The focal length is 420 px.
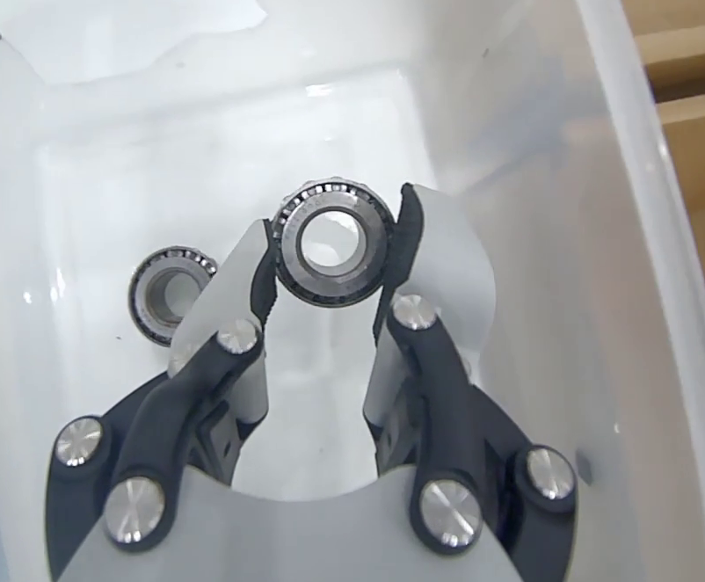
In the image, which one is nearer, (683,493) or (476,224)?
(683,493)

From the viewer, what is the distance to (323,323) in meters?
0.18

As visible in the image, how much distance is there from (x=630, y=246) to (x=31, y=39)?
0.547 ft

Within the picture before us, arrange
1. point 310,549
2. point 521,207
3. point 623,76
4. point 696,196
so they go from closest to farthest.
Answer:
point 310,549 < point 623,76 < point 521,207 < point 696,196

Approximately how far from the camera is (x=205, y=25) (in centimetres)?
11.9

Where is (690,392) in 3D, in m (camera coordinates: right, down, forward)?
(0.065, 0.020, 0.087)

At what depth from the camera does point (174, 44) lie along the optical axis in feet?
0.41

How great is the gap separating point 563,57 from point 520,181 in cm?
3.8

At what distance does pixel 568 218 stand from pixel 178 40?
13.0 cm

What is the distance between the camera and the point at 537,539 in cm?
7.0

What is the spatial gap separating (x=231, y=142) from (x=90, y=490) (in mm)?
140

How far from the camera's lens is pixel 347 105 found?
172 millimetres

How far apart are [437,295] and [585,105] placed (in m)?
0.05

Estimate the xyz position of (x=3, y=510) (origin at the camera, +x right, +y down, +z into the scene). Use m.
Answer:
(-0.144, 0.093, 0.170)

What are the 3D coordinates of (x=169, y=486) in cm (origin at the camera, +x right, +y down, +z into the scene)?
(-2.7, 2.9, 6.4)

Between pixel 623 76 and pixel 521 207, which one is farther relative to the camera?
pixel 521 207

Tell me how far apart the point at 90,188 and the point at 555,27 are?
17.9 cm

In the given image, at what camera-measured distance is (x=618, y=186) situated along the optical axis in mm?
88

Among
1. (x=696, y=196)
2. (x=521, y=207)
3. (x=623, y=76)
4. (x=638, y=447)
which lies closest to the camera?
(x=623, y=76)

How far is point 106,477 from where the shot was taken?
7.0 centimetres

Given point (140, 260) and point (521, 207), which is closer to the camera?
point (521, 207)

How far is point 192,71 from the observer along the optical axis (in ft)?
0.48

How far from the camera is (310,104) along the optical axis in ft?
0.56
